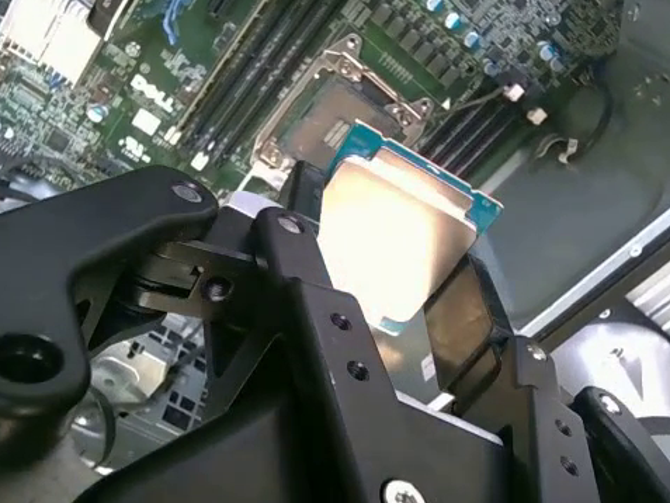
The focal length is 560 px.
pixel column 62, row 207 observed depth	3.4 inches
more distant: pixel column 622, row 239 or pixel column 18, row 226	pixel column 622, row 239
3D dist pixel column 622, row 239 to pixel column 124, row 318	7.4 inches
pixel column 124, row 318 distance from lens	4.1 inches
